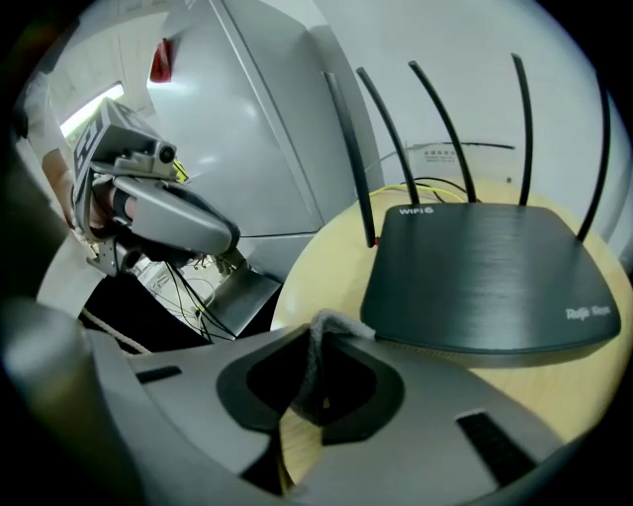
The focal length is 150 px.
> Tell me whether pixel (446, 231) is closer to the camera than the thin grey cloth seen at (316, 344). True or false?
False
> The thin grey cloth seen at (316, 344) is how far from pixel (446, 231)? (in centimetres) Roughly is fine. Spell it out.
Fifteen centimetres
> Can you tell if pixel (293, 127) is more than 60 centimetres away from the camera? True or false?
False
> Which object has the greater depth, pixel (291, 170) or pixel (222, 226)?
Pixel (291, 170)
